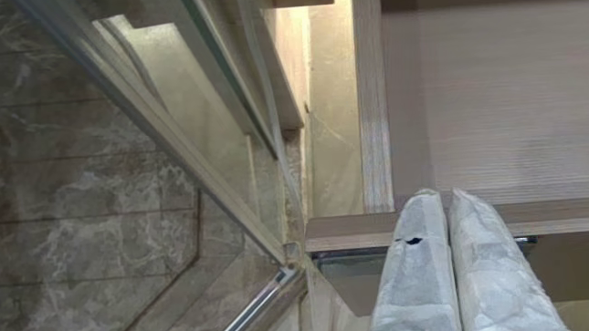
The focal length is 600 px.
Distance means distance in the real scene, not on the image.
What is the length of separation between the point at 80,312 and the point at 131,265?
75mm

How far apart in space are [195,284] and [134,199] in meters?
0.134

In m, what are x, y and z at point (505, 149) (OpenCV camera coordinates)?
(0.168, -0.013, 0.459)

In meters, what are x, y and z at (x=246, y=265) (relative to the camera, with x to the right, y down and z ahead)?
(-0.054, 0.118, 0.692)

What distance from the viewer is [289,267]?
667 mm

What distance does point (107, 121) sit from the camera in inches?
31.22

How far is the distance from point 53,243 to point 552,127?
57.9cm

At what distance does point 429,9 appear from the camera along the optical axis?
51.3 cm

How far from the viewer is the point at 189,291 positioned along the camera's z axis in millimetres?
697

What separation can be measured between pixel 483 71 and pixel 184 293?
0.419 m

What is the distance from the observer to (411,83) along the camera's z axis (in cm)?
49.1

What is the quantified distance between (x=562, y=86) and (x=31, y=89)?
661 millimetres

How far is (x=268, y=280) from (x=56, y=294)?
0.246 m

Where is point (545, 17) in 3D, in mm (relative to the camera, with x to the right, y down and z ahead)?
(213, -126, 493)

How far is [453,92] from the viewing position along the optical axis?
1.584 feet

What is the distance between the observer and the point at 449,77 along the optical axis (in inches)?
19.22

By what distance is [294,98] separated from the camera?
2.188 feet

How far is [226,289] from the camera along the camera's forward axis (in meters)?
0.687
